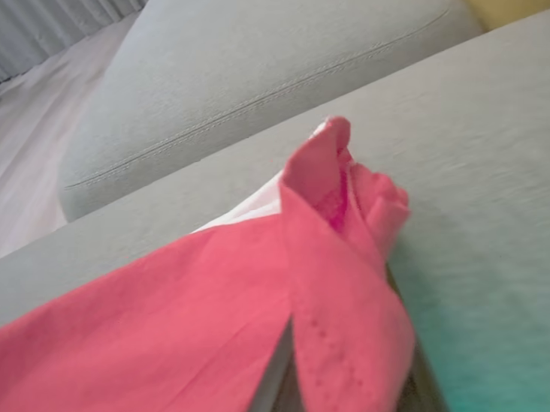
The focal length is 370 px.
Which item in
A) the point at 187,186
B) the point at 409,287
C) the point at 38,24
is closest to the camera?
the point at 409,287

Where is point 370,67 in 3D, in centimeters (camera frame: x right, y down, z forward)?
(10.2, -14.9, 39.3)

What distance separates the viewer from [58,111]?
6.777 ft

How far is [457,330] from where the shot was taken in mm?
113

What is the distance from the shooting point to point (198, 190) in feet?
0.84

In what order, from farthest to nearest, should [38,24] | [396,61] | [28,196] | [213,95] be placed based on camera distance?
[38,24] > [28,196] > [213,95] > [396,61]

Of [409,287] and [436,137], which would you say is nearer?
[409,287]

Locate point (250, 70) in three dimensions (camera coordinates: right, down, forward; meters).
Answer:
(-0.026, -0.151, 0.432)

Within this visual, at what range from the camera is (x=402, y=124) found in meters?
0.21

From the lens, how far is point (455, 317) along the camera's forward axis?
11.6 cm

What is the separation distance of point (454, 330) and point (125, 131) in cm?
43.9

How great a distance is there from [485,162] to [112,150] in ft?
1.37

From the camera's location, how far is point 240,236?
0.507ft

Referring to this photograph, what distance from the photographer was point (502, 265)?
121mm

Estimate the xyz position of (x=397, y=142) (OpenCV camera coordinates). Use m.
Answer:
(0.067, -0.035, 0.198)

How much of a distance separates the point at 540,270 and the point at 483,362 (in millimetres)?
40

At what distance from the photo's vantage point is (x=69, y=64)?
2812 mm

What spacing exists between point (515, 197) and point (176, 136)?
0.37 metres

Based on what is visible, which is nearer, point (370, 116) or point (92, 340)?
point (92, 340)

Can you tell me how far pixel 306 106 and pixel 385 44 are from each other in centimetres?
10.7

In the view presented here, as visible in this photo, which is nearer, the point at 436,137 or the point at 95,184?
the point at 436,137

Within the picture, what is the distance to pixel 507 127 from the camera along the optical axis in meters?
0.17

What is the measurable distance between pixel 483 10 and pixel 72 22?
3571 millimetres
